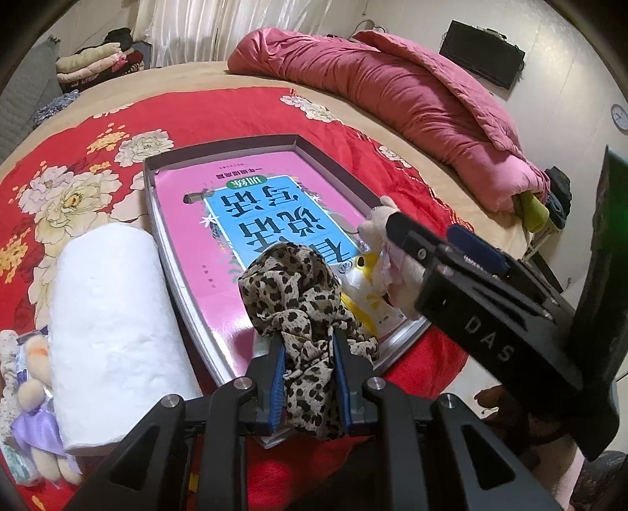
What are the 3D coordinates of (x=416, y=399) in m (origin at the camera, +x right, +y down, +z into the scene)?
(0.037, 0.044, 0.072)

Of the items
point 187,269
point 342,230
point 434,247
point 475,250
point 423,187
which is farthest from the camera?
point 423,187

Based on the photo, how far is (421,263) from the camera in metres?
0.113

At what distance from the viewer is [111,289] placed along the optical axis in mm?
90

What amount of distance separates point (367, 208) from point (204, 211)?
7.30 inches

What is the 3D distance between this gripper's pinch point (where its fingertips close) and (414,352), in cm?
10.7

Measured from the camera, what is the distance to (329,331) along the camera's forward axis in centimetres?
11.8

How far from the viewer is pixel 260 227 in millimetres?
226

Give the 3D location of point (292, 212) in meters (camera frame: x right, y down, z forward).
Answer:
(-0.021, -0.066, 0.250)

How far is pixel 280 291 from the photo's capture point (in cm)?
12.0

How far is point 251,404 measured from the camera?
71 mm

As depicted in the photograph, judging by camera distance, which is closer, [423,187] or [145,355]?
[145,355]

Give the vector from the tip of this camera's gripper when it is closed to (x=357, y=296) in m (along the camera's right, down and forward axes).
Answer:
(0.037, -0.017, 0.059)

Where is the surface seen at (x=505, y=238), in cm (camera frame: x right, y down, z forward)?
(42.5, -7.9, 39.9)

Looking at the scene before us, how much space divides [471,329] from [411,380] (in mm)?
123

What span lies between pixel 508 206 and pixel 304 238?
0.638 m

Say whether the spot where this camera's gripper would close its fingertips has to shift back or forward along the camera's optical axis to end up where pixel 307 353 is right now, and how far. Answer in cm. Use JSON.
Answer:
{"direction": "back", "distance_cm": 2.5}

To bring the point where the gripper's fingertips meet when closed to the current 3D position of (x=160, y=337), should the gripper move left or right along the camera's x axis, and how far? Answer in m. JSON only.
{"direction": "left", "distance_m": 0.072}

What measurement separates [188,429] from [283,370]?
48mm

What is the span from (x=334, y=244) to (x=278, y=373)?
0.554 feet

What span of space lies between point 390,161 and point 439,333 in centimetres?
34.7

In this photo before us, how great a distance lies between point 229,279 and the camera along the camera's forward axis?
0.186 meters

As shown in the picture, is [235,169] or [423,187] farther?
[423,187]

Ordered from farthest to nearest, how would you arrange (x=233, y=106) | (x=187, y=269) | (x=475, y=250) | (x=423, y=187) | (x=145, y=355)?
(x=233, y=106)
(x=423, y=187)
(x=187, y=269)
(x=475, y=250)
(x=145, y=355)

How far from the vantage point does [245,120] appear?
0.399 m

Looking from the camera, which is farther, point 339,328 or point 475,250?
point 475,250

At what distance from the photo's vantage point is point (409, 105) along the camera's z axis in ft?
1.678
